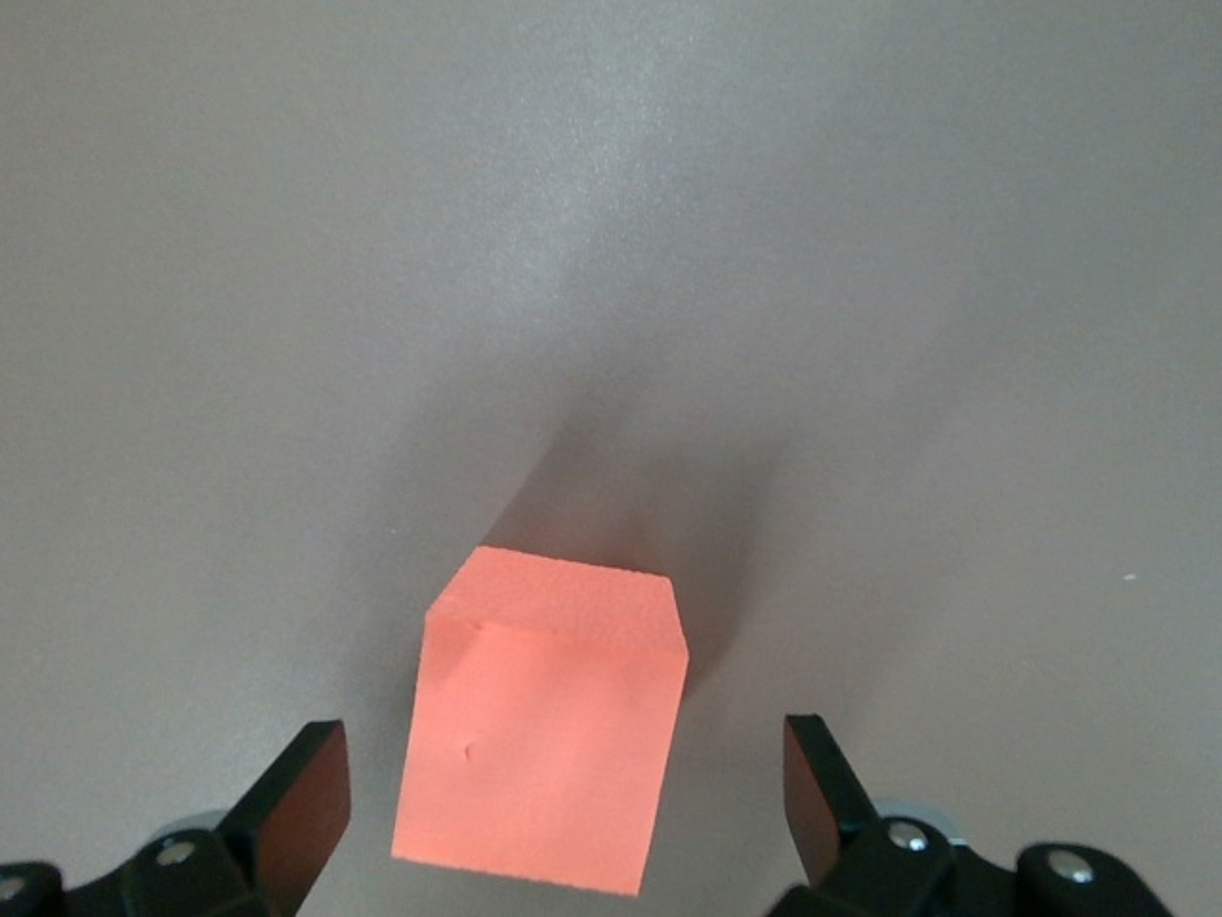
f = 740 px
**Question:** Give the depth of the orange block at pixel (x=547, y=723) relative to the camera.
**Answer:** I'd say 6.7 inches.

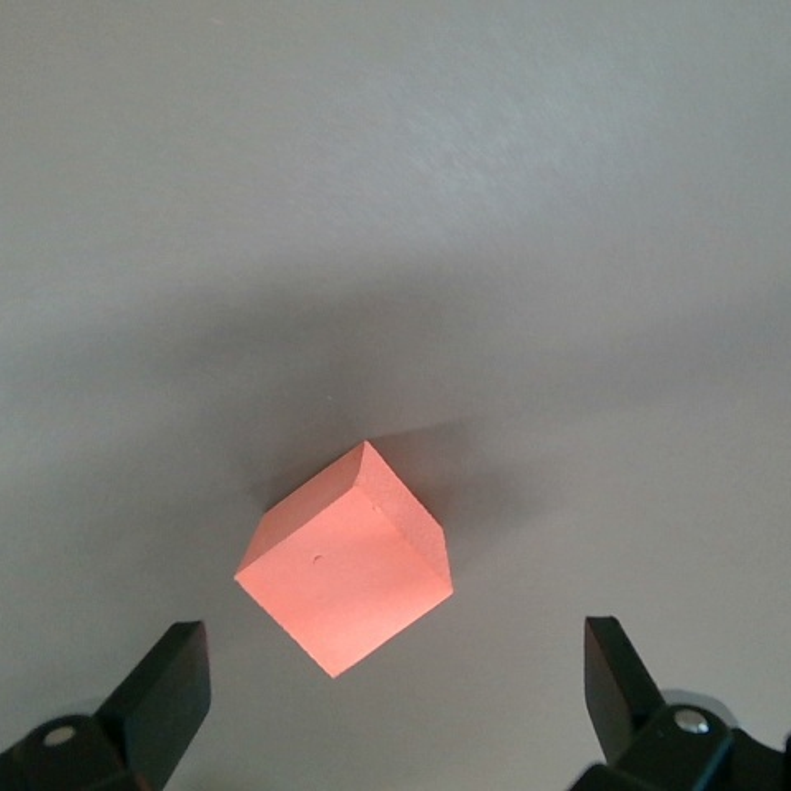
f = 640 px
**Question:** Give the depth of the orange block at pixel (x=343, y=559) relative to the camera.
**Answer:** I'd say 9.8 inches.

